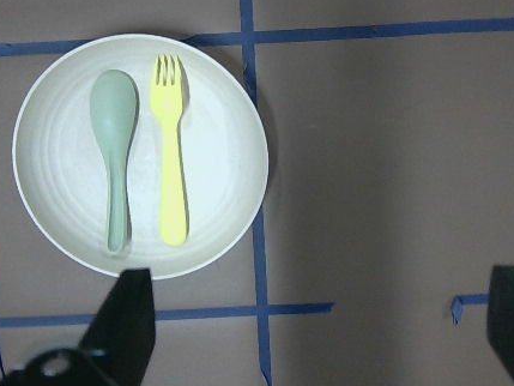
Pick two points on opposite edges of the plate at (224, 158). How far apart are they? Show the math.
True span ≈ 20.2 cm
Edges: (13, 145), (267, 167)
Apparent span = √((267 − 13)² + (167 − 145)²) = 255 px
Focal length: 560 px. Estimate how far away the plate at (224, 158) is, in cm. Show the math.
Depth = focal length × true span ÷ apparent span = 560 × 20.2 ÷ 255 = 44.4 cm
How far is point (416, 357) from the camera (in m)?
0.510
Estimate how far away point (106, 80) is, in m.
0.444
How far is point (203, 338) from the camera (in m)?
0.505
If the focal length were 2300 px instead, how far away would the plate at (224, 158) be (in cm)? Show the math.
Depth = focal length × true span ÷ apparent span = 2300 × 20.2 ÷ 255 = 182.2 cm
